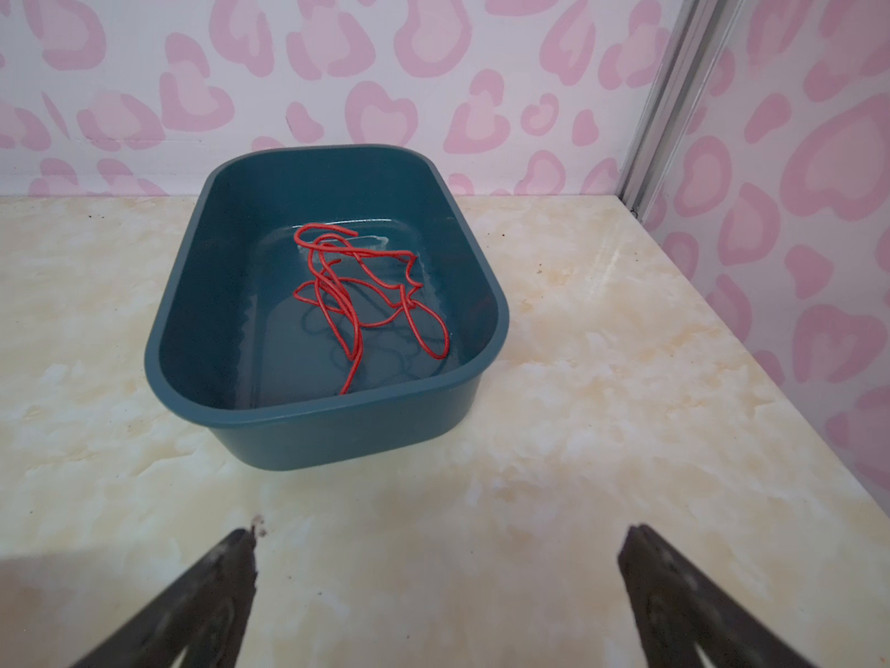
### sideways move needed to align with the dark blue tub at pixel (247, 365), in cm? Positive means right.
-11.6

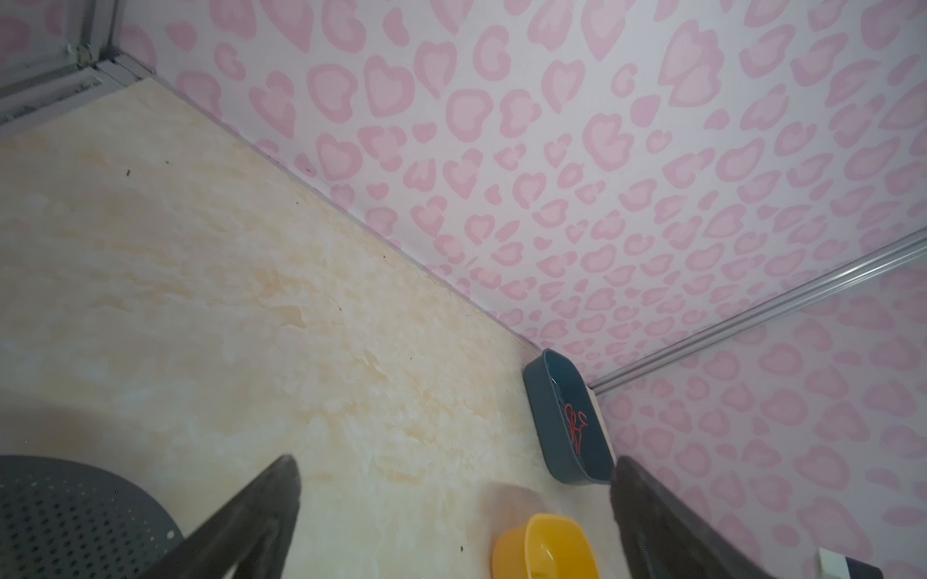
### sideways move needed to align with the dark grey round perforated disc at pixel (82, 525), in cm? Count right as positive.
-19.1

